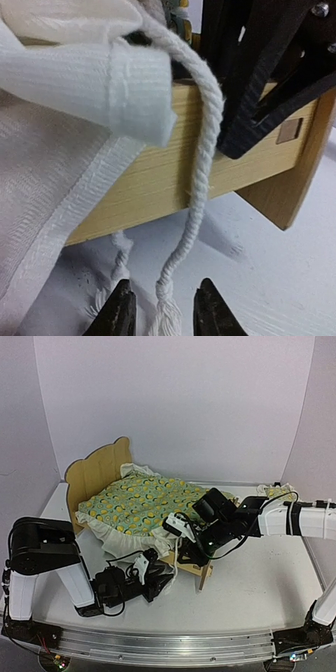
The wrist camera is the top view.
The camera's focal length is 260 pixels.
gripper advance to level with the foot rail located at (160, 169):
1.5cm
